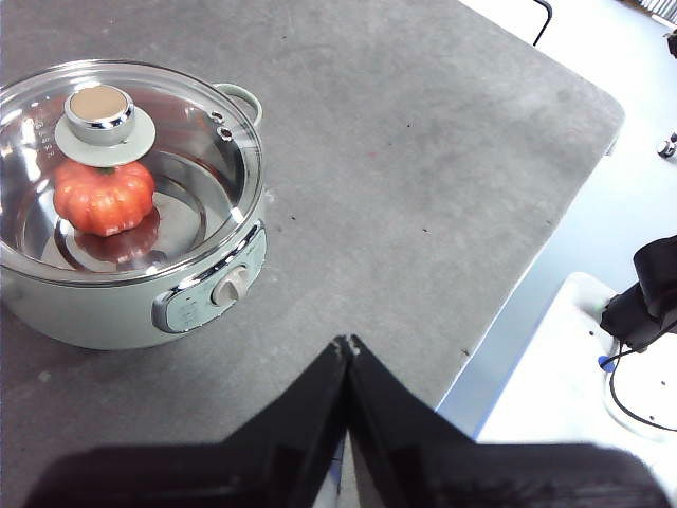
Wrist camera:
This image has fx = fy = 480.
Do you have the orange pumpkin in sight? Return a boolean.
true
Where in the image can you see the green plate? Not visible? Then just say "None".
None
How far does the spot at pixel (31,267) lie from the point of view of this shot?
around 13.1 inches
Out of the spot at pixel (475,311) and the spot at pixel (436,145), which is closer in?
the spot at pixel (475,311)
